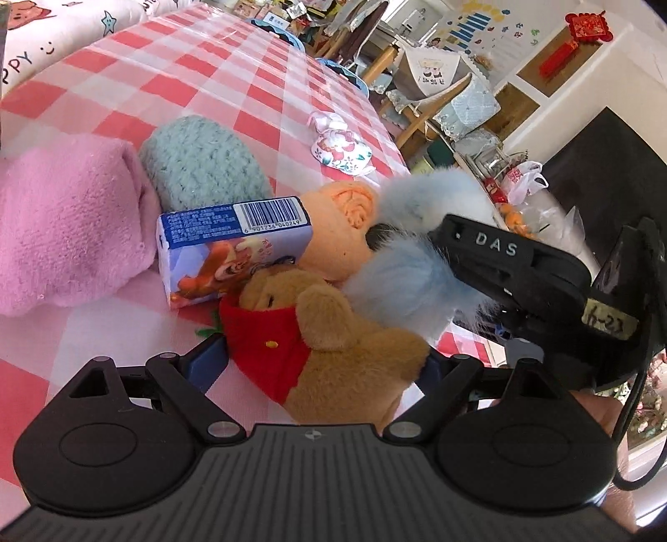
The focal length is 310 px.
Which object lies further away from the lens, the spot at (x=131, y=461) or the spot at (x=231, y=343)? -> The spot at (x=231, y=343).
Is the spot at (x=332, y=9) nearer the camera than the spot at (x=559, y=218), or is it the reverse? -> The spot at (x=559, y=218).
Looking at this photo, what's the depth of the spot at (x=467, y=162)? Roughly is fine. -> 1530 millimetres.
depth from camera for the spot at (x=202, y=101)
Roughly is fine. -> 257 millimetres.
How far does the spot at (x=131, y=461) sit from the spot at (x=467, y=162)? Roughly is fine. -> 1836 millimetres.
